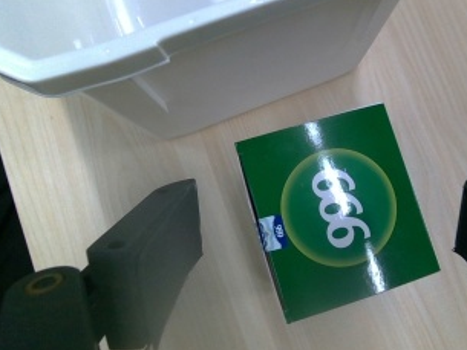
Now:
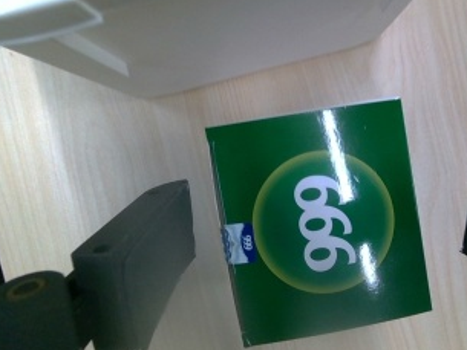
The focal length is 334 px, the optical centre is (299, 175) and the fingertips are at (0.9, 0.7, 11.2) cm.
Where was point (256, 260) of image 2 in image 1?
[288, 245]
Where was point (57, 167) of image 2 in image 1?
[94, 209]
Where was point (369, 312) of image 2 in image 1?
[386, 279]
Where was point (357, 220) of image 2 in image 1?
[366, 202]
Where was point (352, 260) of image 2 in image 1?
[368, 235]
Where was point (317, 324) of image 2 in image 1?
[343, 295]
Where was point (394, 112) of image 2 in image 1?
[380, 114]
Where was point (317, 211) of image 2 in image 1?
[332, 198]
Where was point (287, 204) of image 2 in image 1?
[307, 194]
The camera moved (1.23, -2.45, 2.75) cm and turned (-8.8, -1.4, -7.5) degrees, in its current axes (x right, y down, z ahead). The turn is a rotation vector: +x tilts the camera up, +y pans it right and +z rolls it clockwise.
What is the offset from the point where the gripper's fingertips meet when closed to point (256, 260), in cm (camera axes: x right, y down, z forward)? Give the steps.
In image 1: (288, 245)
Lens distortion: small
Without the rotation = (288, 245) rotated by (8.8, 1.4, 7.5) degrees = (291, 191)
Shift in y = 191 − 260 = -69 px
Pixels from centre = 191 − 175 = 16 px
Depth = (focal length × move down − pixels from centre × move ahead) ÷ shift = (334 × (-2.45) − 16 × 2.75) ÷ (-69) = (-818.3 − 44) ÷ (-69) = -862.3 ÷ (-69) = 12.5 cm
Right of the camera = (x − centre x) × depth ÷ focal length = (256 − 299) × 12.5 ÷ 334 = -1.6 cm
Down from the camera = (y − centre y) × depth ÷ focal length = (260 − 175) × 12.5 ÷ 334 = 3.2 cm
Offset = (right, down, depth) − fingertips = (-1.6, 3.2, 12.5) − (0.9, 0.7, 11.2) = (-2.5, 2.5, 1.3) cm
Is that point where the fingertips would close? no
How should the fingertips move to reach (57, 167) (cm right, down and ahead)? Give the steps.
In image 1: (94, 209)
Lens distortion: small
Without the rotation = (94, 209) rotated by (8.8, 1.4, 7.5) degrees = (105, 131)
Shift in x = 105 − 57 = 48 px
Pixels from centre = 105 − 299 = -194 px
Depth = (focal length × move right − pixels from centre × move ahead) ÷ shift = (334 × 1.23 − (-194) × 2.75) ÷ 48 = (410.82 − (-533.5)) ÷ 48 = 944.32 ÷ 48 = 19.7 cm
Right of the camera = (x − centre x) × depth ÷ focal length = (57 − 299) × 19.7 ÷ 334 = -14.3 cm
Down from the camera = (y − centre y) × depth ÷ focal length = (167 − 175) × 19.7 ÷ 334 = -0.5 cm
Offset = (right, down, depth) − fingertips = (-14.3, -0.5, 19.7) − (0.9, 0.7, 11.2) = (-15.2, -1.2, 8.5) cm
Is that point where the fingertips would close? no
